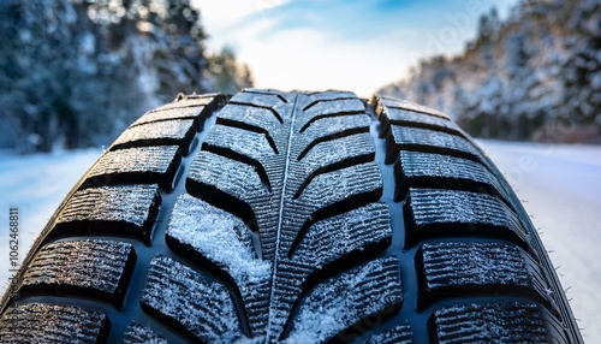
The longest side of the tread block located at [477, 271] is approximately 45 mm.
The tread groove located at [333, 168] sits 245 mm from the camera.
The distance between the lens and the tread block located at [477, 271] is 197 mm.
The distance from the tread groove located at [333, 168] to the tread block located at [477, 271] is 78 mm.
